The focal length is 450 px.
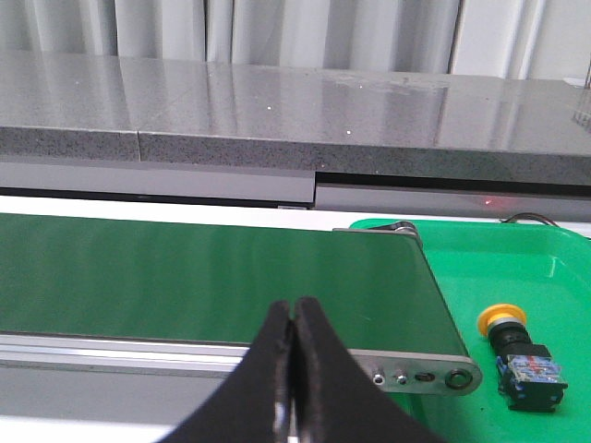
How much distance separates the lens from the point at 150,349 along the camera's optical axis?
274 mm

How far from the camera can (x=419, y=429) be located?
6.3cm

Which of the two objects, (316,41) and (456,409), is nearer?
(456,409)

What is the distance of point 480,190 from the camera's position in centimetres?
59.5

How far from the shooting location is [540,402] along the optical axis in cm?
31.2

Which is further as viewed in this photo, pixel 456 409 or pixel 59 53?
pixel 59 53

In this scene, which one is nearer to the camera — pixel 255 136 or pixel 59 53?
pixel 255 136

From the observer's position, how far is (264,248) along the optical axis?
374 mm

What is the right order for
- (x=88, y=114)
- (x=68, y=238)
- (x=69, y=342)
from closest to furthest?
(x=69, y=342)
(x=68, y=238)
(x=88, y=114)

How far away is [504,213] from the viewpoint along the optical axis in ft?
1.977

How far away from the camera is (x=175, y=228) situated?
399mm

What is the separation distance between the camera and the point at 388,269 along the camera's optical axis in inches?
13.87

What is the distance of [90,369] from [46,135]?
0.377 meters

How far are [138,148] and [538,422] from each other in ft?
1.608

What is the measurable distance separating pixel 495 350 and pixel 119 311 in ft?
0.920

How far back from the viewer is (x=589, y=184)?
571 mm

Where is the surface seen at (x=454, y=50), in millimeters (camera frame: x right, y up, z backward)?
(395, 391, -1115)

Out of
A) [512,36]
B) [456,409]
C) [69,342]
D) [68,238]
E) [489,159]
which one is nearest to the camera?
[69,342]

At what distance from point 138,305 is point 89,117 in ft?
1.308

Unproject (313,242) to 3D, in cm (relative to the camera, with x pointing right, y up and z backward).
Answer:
(1.8, -2.7, -38.7)

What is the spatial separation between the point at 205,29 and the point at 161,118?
57.0 centimetres

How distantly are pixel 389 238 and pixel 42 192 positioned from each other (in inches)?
18.21

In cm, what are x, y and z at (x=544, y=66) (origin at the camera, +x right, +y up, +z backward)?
(61.0, 34.8, -111.0)
